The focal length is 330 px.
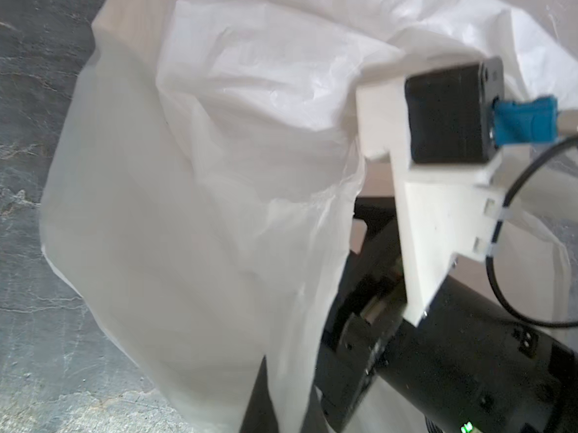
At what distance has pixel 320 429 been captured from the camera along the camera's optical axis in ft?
0.228

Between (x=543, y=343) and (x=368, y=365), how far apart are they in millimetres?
68

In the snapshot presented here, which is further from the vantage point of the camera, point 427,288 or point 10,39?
point 10,39

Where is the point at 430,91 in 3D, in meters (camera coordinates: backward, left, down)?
(-0.106, -0.046, -0.039)

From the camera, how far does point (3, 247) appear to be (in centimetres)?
22.3

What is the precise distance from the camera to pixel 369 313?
0.431 feet

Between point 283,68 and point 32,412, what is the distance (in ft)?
0.877

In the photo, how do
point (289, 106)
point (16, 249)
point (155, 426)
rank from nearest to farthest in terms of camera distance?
1. point (289, 106)
2. point (16, 249)
3. point (155, 426)

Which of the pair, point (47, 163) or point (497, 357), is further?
point (47, 163)

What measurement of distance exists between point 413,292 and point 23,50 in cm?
30.0

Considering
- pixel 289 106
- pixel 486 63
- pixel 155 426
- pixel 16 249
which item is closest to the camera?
pixel 486 63

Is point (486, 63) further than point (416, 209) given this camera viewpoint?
No

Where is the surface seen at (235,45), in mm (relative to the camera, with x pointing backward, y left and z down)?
(-116, 19, -59)

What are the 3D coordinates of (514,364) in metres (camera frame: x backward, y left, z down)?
(-0.127, -0.083, 0.050)

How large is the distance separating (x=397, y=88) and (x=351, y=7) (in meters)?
0.034

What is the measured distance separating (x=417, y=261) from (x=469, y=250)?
22 millimetres

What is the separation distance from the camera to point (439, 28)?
0.386 feet

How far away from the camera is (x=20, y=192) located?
0.228m

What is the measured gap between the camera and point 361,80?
0.119 metres

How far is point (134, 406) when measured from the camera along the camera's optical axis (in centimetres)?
25.8

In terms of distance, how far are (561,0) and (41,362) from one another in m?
0.730

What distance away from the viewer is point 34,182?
23.2cm

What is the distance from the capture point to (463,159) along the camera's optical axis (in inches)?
4.22
